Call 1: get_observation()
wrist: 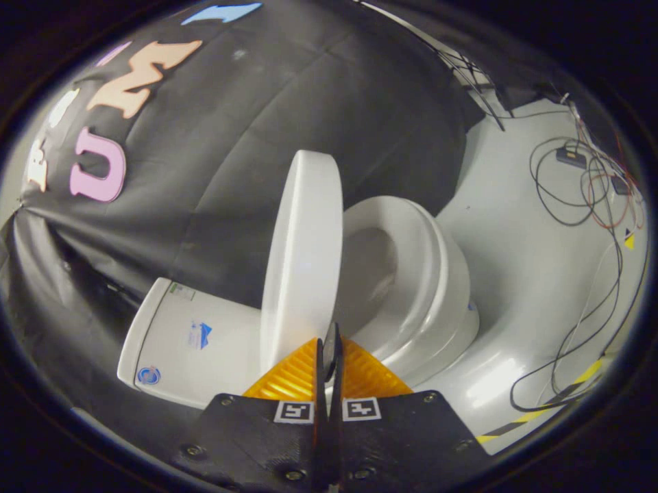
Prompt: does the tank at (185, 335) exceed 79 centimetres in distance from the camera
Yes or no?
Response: No

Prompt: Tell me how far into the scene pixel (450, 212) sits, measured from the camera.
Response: ~67.6 centimetres

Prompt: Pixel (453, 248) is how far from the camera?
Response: ~24.3 centimetres

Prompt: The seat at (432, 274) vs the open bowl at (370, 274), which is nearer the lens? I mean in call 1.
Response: The seat

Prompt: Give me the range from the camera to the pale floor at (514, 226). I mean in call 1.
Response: ~43.6 centimetres

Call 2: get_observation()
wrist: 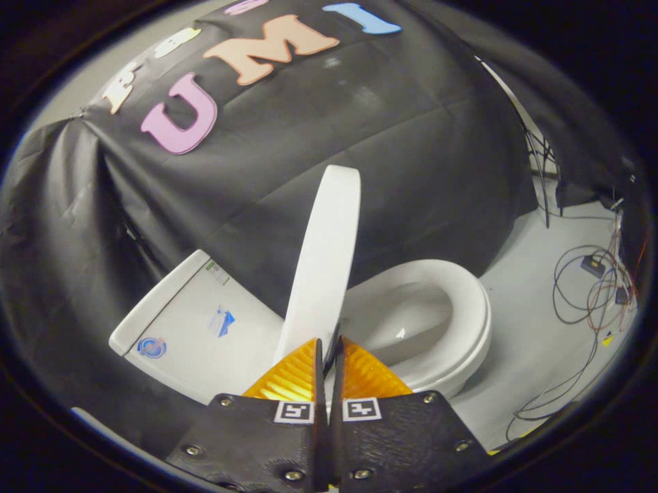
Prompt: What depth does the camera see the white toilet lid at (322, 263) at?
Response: ~13.6 centimetres

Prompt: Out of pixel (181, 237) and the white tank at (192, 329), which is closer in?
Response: The white tank at (192, 329)

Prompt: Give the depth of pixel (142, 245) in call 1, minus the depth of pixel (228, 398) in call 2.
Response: 57.8 centimetres

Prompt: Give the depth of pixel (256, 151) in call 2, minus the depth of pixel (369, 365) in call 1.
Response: 50.6 centimetres

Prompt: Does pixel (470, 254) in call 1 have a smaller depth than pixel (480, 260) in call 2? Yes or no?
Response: Yes

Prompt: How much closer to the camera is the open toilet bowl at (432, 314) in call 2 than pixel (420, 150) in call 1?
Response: 22.9 centimetres

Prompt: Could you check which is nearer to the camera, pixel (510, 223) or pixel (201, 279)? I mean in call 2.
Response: Pixel (201, 279)

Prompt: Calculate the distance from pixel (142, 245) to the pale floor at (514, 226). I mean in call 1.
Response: ~120.8 centimetres

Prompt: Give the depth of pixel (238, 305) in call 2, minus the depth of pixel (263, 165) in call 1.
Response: -9.6 centimetres

